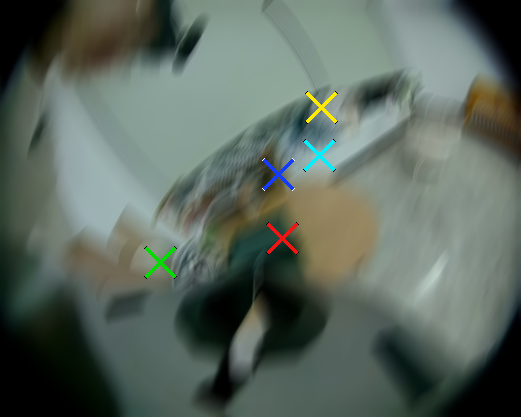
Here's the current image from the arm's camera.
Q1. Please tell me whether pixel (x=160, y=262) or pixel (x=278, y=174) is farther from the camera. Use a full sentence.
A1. Comparing pixel (x=160, y=262) with pixel (x=278, y=174), the object at greater depth is pixel (x=160, y=262).

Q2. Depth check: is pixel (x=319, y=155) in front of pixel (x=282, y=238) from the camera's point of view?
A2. no

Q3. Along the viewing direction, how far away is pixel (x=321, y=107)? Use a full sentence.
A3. The range from the camera to pixel (x=321, y=107) is 82.8 centimetres.

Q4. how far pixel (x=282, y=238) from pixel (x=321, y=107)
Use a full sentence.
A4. The distance separating pixel (x=282, y=238) and pixel (x=321, y=107) is roughly 116.0 centimetres.

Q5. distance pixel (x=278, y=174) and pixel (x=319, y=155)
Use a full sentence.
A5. From pixel (x=278, y=174) to pixel (x=319, y=155) it is 43.2 centimetres.

